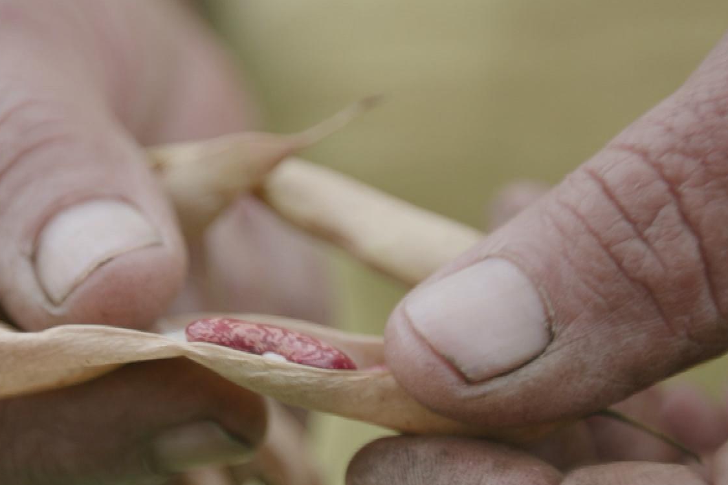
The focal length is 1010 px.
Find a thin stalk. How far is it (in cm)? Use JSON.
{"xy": [648, 431], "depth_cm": 11.3}
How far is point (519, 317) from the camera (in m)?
0.094
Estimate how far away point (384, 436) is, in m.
0.108
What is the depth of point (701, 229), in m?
0.092
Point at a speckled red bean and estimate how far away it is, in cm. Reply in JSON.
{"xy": [268, 341], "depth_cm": 10.0}
